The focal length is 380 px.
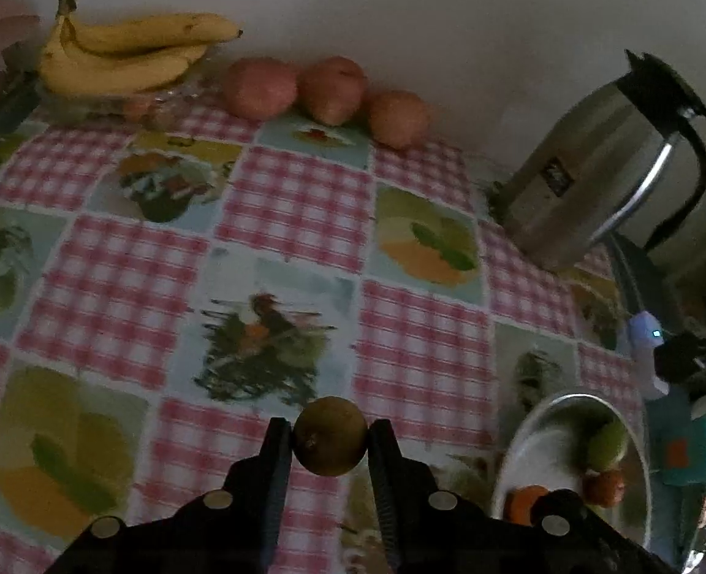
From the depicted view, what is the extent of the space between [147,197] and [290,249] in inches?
5.20

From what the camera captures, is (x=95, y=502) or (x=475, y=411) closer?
(x=95, y=502)

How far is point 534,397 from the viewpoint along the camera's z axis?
0.30m

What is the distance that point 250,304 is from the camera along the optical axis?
261mm

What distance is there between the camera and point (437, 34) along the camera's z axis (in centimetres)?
35.1

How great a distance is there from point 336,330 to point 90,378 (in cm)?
17.8

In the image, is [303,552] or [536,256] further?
[536,256]

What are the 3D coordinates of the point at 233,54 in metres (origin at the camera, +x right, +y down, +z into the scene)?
(-0.133, -0.280, 0.370)

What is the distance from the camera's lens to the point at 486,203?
1.394ft

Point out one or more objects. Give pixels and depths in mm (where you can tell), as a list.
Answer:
- small round brownish-green fruit [330,436]: 110 mm
- steel kettle [594,173]: 307 mm
- bowl [521,443]

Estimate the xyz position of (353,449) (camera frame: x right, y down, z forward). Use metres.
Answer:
(0.001, 0.050, 0.109)

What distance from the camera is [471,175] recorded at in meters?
0.44

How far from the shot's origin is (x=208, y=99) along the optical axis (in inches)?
14.69

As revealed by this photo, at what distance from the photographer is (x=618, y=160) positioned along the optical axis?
11.37 inches

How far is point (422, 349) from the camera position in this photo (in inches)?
11.36

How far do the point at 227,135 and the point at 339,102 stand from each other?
122 mm

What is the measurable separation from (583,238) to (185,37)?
463 millimetres

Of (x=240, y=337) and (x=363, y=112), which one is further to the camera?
(x=363, y=112)
